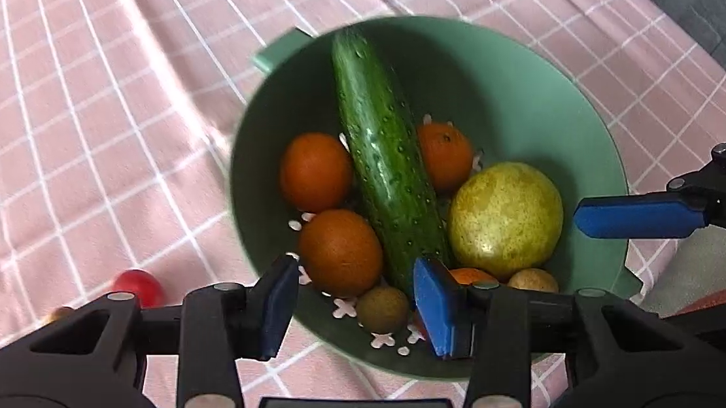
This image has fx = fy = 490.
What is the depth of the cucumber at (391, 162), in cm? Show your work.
True size ≈ 3.4 cm
Edges: (356, 172), (421, 155)
Apparent size = sqrt((421 - 356)^2 + (172 - 155)^2) = 67 px
Depth = focal length * true size / apparent size = 490 * 3.4 / 67 = 24.9 cm
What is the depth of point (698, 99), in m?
0.365
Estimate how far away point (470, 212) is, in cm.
24.2
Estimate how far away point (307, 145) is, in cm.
25.2
